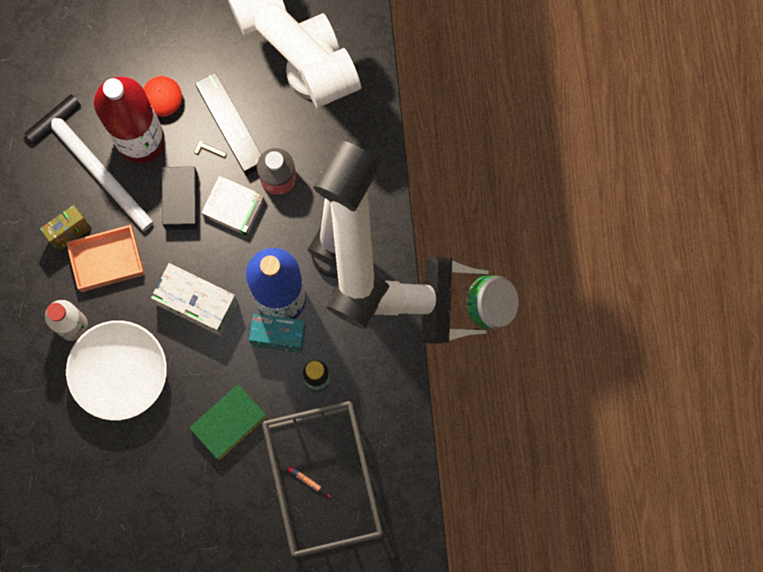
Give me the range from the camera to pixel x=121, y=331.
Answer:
9.3 feet or so.
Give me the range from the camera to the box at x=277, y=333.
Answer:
9.1 feet or so.
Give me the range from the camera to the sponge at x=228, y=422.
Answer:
9.2 feet or so.
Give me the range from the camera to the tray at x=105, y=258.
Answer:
9.4 feet or so.
